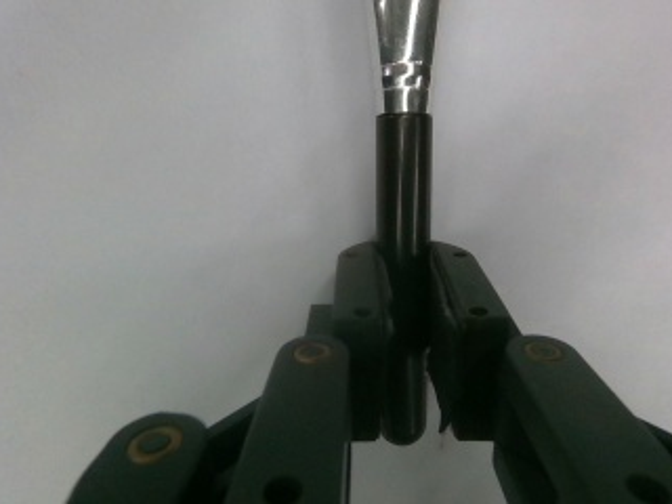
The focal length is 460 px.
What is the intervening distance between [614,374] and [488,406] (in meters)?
0.07

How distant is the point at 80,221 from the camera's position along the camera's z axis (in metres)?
0.11

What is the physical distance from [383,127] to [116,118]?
70 millimetres

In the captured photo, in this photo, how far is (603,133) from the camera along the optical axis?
0.398 ft

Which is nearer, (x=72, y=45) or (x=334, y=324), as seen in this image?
(x=334, y=324)

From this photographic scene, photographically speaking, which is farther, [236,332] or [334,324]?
[236,332]

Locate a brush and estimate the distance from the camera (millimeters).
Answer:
(404,242), 87 millimeters

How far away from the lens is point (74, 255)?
0.11 m

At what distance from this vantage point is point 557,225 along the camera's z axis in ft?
0.40

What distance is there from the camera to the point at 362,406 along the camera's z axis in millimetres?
74

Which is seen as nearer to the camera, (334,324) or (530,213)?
(334,324)

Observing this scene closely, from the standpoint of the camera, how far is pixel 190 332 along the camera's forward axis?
0.12 metres

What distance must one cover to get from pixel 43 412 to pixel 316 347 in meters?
0.09

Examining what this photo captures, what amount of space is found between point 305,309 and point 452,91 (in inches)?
2.71

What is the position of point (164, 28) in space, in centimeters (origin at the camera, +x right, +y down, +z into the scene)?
(-4.2, -5.5, 11.3)

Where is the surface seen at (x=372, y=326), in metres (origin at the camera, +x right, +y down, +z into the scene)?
(0.006, 0.012, 0.072)

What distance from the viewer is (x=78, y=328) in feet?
0.37

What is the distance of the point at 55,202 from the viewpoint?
113mm
